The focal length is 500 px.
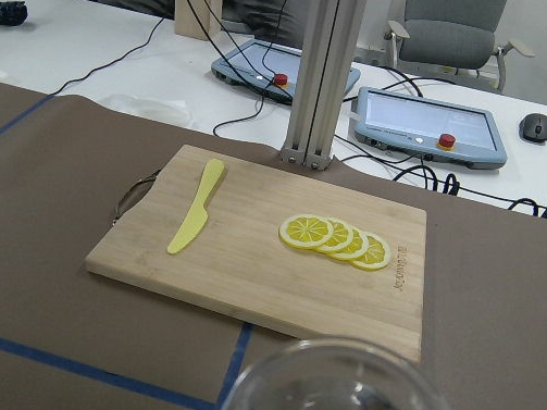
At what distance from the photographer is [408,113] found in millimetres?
1057

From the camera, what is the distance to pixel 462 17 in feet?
7.05

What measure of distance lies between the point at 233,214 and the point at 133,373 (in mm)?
211

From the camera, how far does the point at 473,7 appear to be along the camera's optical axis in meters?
2.12

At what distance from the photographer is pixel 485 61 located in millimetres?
2193

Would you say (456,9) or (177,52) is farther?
(456,9)

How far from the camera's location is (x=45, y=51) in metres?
1.12

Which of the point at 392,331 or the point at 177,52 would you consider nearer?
the point at 392,331

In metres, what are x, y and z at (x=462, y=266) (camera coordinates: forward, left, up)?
(0.585, -0.221, -0.072)

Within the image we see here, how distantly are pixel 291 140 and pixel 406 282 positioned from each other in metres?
0.25

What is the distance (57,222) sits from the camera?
1.809 ft

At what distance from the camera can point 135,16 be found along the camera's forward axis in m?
1.36

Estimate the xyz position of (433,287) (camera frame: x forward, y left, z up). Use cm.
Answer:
(55.1, -17.5, -9.1)

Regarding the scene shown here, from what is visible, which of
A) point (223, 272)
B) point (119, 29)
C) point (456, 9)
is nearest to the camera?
point (223, 272)

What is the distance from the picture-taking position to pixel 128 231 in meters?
0.53

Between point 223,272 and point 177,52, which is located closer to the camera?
point 223,272

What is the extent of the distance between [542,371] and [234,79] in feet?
2.69

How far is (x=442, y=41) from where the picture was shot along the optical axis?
2141 millimetres

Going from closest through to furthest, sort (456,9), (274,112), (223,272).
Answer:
1. (223,272)
2. (274,112)
3. (456,9)

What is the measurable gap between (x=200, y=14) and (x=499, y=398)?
3.632 feet

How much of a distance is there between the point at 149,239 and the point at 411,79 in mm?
910

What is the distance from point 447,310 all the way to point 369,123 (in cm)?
54.5

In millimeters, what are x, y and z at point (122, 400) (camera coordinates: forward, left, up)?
(404, 120, -155)
